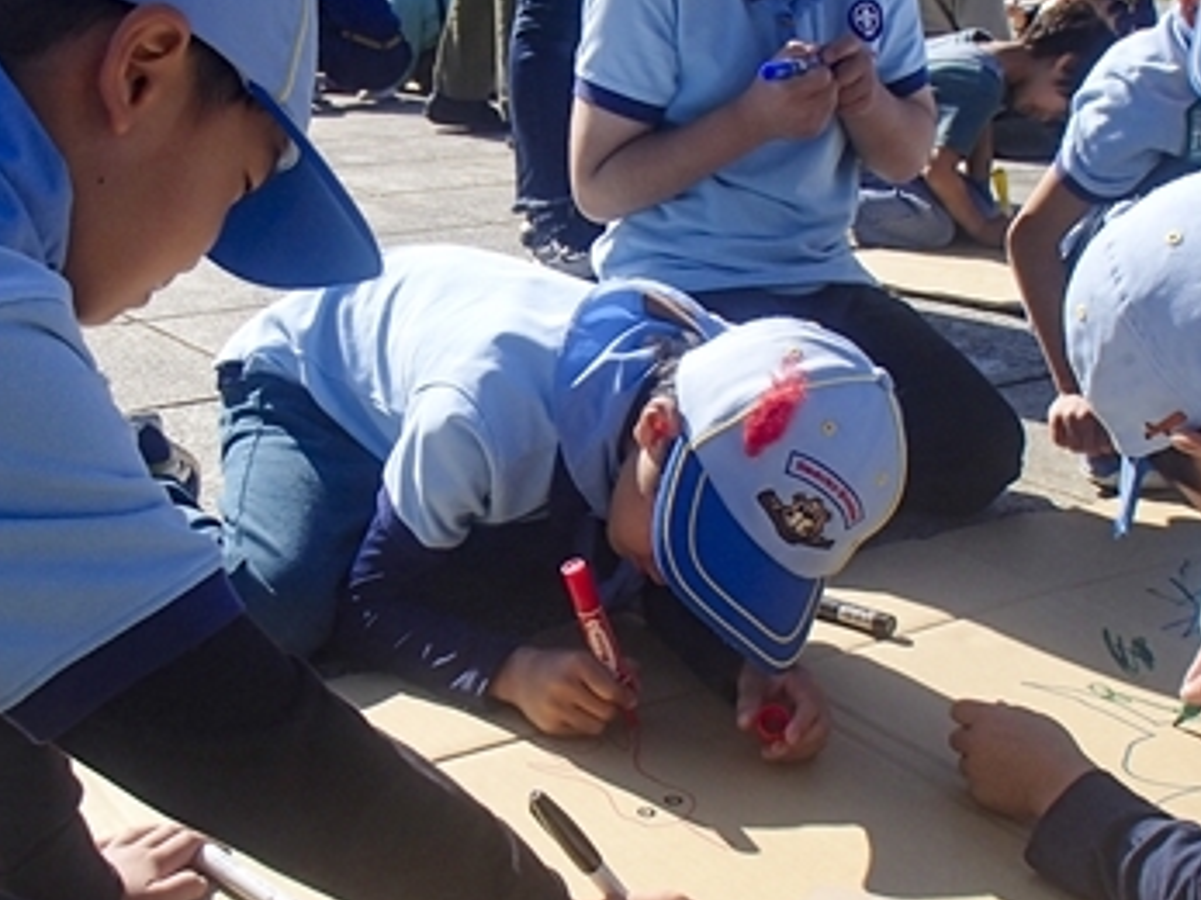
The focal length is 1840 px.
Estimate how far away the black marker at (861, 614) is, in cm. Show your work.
Edge pixels: (817, 606), (897, 631)
True size parallel to the image plane ≈ 10.2 cm
Apparent size = √((897 − 817)² + (631 − 606)²) = 84 px
Distance from the camera = focal length × true size ÷ apparent size = 1840 × 10.2 ÷ 84 = 223.4 cm
